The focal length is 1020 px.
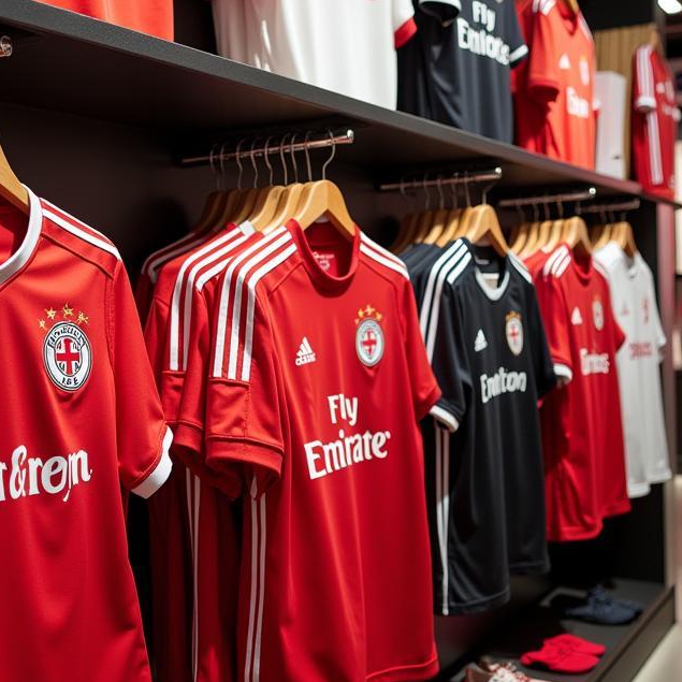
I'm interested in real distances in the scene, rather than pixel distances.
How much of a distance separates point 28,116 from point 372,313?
784mm

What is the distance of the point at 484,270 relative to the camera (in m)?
2.96

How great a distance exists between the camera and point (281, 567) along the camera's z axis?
1822 millimetres

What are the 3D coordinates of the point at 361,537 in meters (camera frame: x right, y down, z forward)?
(0.04, 0.41, 2.12)

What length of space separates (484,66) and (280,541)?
1.84 metres

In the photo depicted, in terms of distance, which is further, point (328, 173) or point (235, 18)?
point (328, 173)

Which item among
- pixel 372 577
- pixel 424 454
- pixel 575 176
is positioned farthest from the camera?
pixel 575 176

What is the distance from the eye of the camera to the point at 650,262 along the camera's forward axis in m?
4.45

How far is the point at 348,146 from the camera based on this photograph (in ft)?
8.62

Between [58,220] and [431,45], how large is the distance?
5.59ft

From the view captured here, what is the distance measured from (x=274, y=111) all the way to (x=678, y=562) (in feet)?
14.8

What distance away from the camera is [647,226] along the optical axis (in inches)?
175

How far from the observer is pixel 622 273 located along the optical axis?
13.0ft

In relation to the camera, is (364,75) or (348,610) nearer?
(348,610)

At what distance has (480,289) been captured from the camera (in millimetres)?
2713

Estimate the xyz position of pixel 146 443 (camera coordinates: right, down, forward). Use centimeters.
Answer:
(-30, 16, 156)

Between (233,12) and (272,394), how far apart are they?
925 mm

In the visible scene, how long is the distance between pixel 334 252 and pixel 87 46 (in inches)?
34.3

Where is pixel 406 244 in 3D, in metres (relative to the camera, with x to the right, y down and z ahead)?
(0.18, -0.27, 2.83)

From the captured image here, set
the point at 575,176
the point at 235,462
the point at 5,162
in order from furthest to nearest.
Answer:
the point at 575,176 > the point at 235,462 > the point at 5,162

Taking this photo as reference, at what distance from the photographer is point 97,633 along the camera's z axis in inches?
58.9

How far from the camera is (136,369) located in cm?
157

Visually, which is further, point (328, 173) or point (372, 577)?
point (328, 173)
